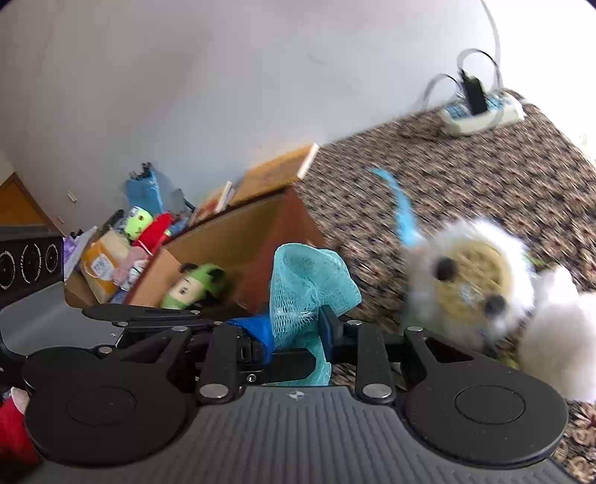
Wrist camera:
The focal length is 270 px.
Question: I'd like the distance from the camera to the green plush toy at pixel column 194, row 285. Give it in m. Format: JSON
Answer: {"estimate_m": 0.414}

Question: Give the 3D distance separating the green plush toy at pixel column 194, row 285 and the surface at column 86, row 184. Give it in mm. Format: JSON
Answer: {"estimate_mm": 1400}

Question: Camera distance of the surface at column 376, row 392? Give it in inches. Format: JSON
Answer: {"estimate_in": 2.1}

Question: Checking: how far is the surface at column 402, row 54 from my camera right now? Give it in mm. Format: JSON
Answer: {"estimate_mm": 518}

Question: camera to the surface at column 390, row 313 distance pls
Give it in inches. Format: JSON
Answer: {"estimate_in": 10.9}

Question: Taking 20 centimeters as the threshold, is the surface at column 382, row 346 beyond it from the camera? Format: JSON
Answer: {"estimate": false}

